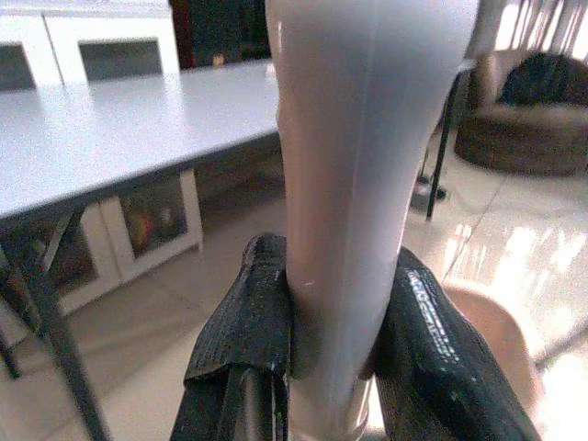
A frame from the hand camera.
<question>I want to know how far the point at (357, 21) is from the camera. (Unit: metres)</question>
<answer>0.053 m</answer>
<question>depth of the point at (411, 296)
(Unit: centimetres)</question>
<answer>7.1 cm</answer>
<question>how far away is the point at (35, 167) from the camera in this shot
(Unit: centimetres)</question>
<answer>40.6 cm</answer>
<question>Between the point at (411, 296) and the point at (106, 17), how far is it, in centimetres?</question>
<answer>114.7 cm</answer>
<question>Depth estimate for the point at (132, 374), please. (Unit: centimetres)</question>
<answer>91.7 cm</answer>
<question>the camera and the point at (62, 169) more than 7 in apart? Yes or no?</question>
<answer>yes</answer>
